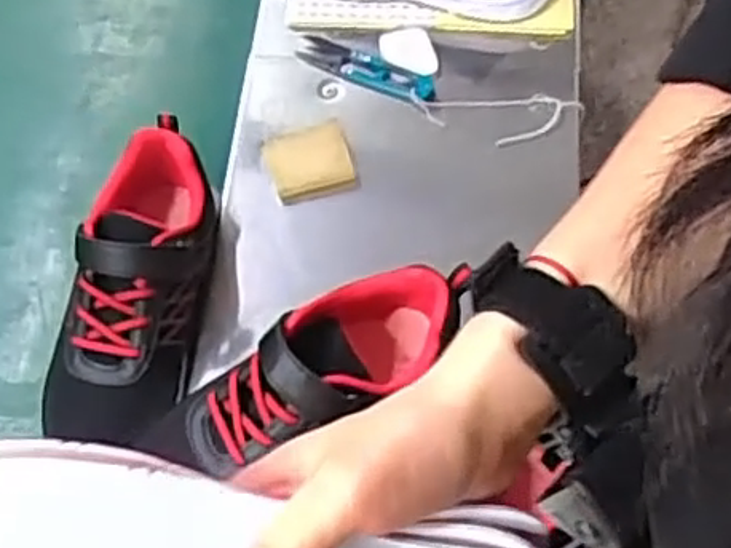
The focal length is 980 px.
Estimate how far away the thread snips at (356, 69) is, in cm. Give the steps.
Endpoints: (299, 47), (436, 93)
Real size ≈ 10.5 cm
Apparent size = sqrt((436 - 299)^2 + (93 - 47)^2) = 145 px
Depth = focal length * real size / apparent size = 980 * 10.5 / 145 = 71.0 cm
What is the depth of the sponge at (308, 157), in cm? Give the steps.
Endpoints: (268, 175), (351, 151)
Real size ≈ 6.0 cm
Apparent size = sqrt((351 - 268)^2 + (175 - 151)^2) = 86 px
Depth = focal length * real size / apparent size = 980 * 6.0 / 86 = 68.4 cm
